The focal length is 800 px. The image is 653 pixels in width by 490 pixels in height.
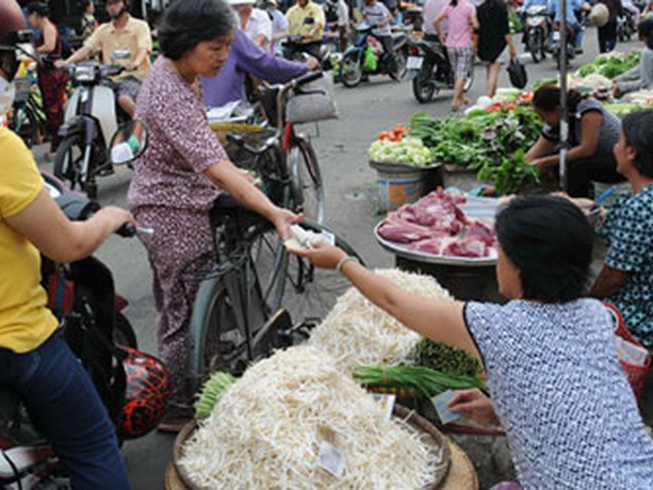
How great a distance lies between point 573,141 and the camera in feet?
20.1

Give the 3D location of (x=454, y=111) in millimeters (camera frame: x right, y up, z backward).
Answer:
(2033, 2128, -12834)

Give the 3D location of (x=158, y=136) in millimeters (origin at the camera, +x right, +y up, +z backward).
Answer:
(-761, 489, -3610)

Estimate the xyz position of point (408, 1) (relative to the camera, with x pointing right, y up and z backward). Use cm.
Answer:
(274, 814, -2691)

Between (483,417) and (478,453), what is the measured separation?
0.62 metres

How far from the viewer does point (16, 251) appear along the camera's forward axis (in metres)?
2.24

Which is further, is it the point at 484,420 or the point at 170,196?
the point at 170,196

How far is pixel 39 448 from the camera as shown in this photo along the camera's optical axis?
8.45ft

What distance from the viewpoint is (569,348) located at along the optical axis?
221 cm

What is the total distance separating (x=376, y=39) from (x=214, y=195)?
1391 cm

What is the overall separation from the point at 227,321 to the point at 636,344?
6.27 feet

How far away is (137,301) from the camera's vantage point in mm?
5828

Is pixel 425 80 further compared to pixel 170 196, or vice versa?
pixel 425 80

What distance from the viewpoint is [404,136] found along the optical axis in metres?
7.41

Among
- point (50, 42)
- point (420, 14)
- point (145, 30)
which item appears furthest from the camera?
point (420, 14)

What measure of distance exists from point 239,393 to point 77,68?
653 cm

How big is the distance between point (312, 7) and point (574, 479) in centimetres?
1413

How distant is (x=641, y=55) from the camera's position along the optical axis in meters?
10.2

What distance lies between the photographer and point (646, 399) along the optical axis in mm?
4282

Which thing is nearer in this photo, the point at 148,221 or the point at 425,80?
the point at 148,221

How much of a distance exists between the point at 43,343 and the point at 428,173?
16.2 ft

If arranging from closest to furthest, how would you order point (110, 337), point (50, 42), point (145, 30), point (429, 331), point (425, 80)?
point (429, 331)
point (110, 337)
point (145, 30)
point (50, 42)
point (425, 80)

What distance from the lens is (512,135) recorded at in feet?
22.6
